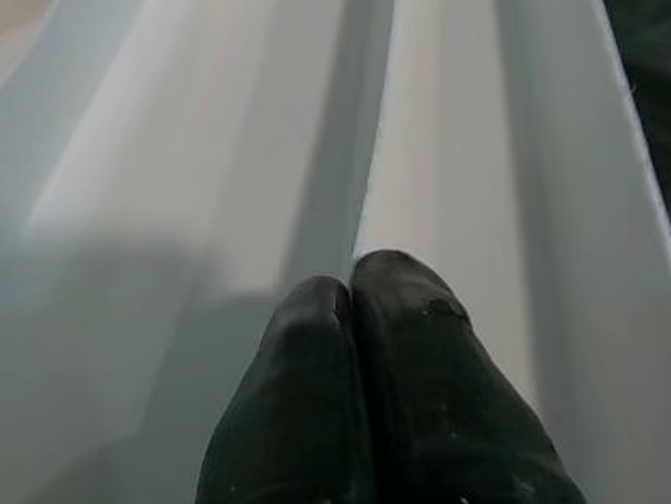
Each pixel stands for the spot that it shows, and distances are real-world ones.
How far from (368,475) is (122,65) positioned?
133mm

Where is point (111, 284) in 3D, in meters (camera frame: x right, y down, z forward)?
(-0.045, 0.007, 0.129)

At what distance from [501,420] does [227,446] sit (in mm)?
27

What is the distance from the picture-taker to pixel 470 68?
0.560 ft

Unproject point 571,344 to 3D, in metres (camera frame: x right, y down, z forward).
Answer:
(0.043, 0.017, 0.125)

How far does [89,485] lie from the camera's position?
10.6 centimetres

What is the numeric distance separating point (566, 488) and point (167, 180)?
106 mm

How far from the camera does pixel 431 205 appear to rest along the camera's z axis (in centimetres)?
14.5

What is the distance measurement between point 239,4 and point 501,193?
0.292ft

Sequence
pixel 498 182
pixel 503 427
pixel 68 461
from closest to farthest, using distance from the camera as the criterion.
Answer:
1. pixel 503 427
2. pixel 68 461
3. pixel 498 182

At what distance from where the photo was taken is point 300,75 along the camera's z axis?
0.17m

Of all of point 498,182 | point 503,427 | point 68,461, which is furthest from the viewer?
point 498,182

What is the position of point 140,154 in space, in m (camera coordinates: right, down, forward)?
(-0.045, -0.022, 0.147)

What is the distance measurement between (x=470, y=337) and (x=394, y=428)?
1.7 cm

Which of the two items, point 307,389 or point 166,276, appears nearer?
point 307,389

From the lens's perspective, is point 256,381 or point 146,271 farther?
point 146,271

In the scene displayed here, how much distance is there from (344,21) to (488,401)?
0.444 feet

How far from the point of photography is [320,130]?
0.15 metres

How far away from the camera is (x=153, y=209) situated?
0.458 feet

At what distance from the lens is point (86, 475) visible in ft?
0.35

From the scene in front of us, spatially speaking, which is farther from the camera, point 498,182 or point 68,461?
point 498,182

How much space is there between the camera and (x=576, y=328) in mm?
126

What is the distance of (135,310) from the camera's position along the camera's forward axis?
12.7 centimetres
